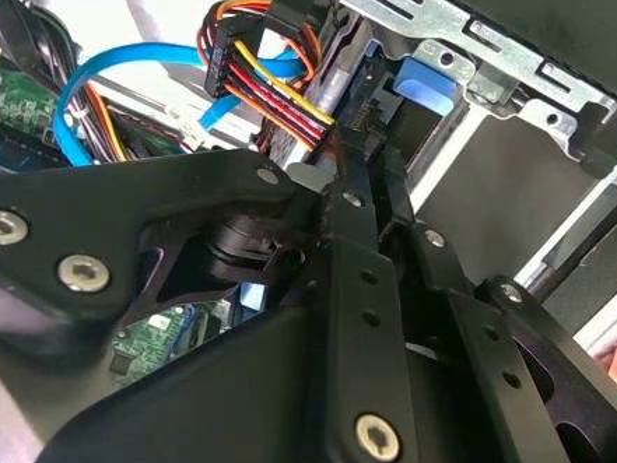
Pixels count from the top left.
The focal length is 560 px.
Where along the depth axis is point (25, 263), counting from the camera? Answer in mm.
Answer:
71 millimeters
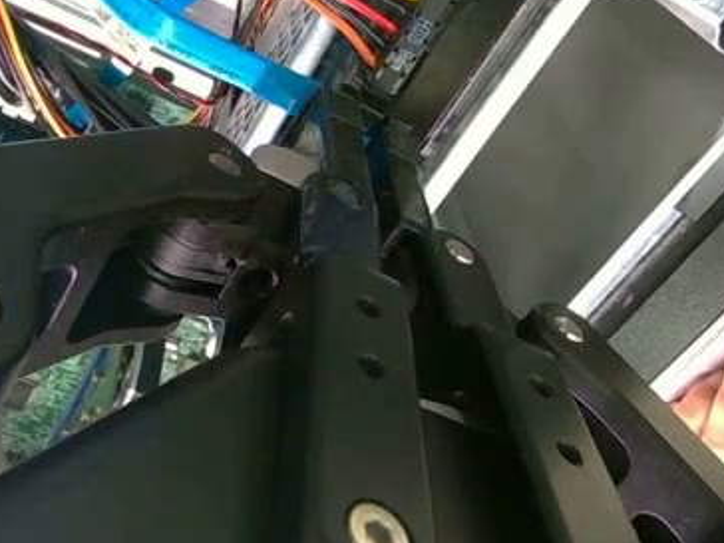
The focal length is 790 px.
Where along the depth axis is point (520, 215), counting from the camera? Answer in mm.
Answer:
258 millimeters
